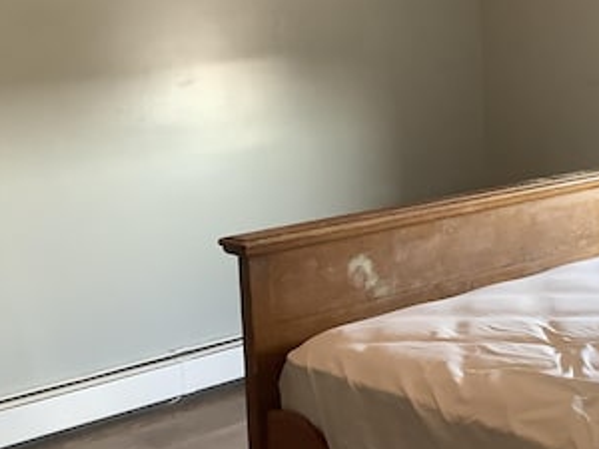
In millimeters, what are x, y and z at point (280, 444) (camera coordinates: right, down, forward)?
(-36, 446, 2273)

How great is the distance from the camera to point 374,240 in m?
2.43

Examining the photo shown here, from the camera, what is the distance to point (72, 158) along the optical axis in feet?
11.9

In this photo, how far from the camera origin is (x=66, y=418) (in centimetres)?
368

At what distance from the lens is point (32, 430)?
11.8 ft

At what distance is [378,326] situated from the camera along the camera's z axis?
90.2 inches

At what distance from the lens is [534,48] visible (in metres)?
4.40

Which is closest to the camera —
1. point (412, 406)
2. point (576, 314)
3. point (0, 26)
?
point (412, 406)

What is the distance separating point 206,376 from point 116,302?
1.48ft

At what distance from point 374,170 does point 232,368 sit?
38.0 inches

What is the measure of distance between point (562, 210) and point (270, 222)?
1.51 meters

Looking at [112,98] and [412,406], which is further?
[112,98]

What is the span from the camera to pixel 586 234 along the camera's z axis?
114 inches

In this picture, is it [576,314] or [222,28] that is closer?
[576,314]

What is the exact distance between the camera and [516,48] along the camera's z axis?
4.48m

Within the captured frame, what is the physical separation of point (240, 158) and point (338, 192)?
1.54 ft

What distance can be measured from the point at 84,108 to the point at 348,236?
1.54 m

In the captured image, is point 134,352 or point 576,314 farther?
point 134,352

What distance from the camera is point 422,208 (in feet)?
8.15

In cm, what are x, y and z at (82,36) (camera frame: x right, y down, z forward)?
(-69, -60, 360)

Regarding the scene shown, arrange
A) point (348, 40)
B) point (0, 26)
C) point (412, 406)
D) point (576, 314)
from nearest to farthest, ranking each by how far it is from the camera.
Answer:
point (412, 406), point (576, 314), point (0, 26), point (348, 40)

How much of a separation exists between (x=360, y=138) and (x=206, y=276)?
0.83 m

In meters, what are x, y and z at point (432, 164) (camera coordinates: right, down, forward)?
(0.55, -0.25, 4.55)
